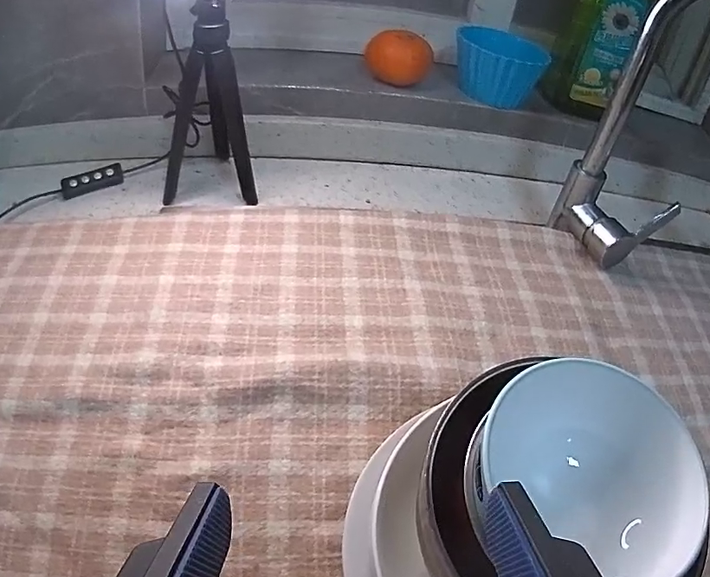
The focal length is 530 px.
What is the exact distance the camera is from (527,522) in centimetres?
9.6

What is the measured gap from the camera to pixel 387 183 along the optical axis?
1.899 ft

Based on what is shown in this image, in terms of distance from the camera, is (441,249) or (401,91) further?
(401,91)

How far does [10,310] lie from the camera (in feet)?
1.160

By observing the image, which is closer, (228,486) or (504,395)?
(504,395)

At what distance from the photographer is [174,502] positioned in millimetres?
275

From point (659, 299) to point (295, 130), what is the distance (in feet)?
1.369

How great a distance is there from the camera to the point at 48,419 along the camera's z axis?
0.298 metres

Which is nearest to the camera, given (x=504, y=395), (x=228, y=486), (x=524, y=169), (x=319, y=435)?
(x=504, y=395)

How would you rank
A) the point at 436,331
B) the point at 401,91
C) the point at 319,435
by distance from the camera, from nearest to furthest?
1. the point at 319,435
2. the point at 436,331
3. the point at 401,91

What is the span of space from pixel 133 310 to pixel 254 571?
210 mm

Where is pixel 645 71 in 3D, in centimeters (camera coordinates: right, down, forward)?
(24.3, -19.2, 37.8)

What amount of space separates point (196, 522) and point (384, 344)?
0.925ft

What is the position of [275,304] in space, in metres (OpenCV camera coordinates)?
(-0.058, 0.011, 0.390)

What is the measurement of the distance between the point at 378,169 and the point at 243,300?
27.6 centimetres

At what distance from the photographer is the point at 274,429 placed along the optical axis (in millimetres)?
320

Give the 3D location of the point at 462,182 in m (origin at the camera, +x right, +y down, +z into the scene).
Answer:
(0.124, -0.124, 0.601)

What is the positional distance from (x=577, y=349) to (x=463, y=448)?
0.231m

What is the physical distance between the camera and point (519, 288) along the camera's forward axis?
437 mm

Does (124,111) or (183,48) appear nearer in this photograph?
(124,111)

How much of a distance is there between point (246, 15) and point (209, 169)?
0.211 meters

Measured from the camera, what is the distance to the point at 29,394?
30.5cm

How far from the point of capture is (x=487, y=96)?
0.565m
